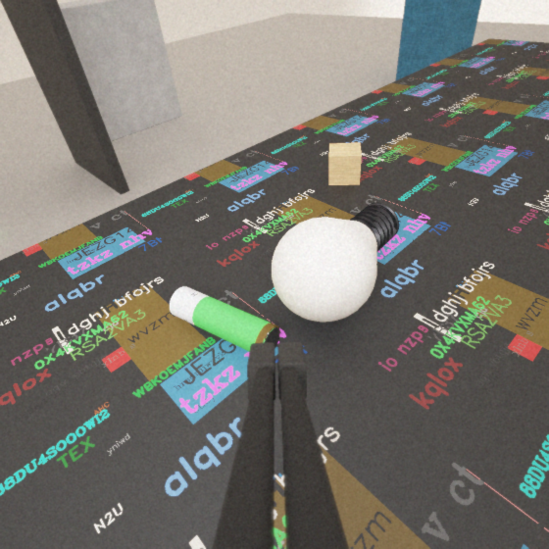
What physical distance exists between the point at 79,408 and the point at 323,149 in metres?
0.317

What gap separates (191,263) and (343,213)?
0.124 m

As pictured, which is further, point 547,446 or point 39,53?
point 39,53

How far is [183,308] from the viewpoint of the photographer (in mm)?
211

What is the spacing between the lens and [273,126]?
6.944ft

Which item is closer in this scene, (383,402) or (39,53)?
(383,402)

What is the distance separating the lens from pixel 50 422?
0.182 metres

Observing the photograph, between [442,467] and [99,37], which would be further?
[99,37]

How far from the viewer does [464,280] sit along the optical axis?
0.751 feet

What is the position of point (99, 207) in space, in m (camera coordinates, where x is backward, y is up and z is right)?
(-1.598, 0.286, -0.745)

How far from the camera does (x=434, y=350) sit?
0.193 m

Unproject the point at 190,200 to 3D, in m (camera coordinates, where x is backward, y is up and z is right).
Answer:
(-0.332, 0.066, -0.074)

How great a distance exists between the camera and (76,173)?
1882mm

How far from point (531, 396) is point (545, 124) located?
1.124 ft

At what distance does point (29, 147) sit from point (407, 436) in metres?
2.668

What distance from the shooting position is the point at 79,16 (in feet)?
5.935

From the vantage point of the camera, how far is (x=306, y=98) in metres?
2.440
